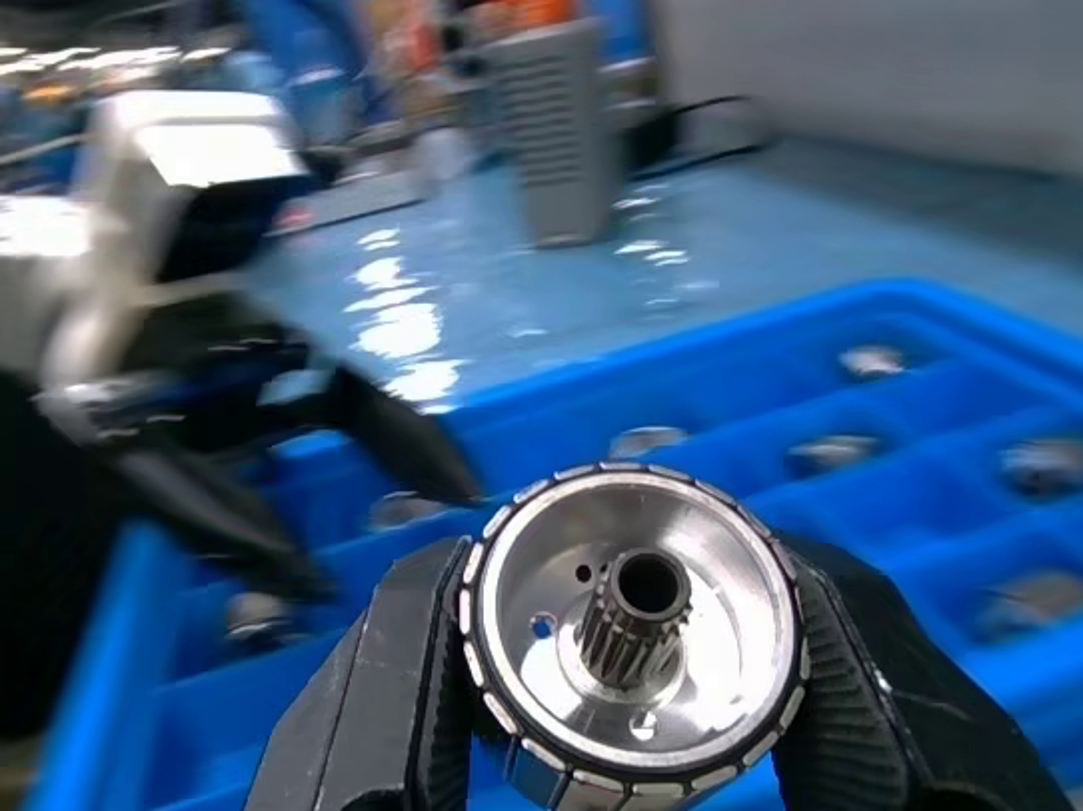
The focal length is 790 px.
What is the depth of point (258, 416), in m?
0.26
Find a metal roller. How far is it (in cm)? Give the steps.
Location: (628, 610)
Edge pixels: (469, 670), (797, 615)
Size in pixels = sqrt((797 - 469)^2 + (670 - 615)^2) = 333 px
Actual size: about 3.2 cm
Depth = focal length * actual size / size in pixels = 790 * 3.2 / 333 = 7.6 cm
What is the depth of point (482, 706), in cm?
7.5
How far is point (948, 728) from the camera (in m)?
0.06
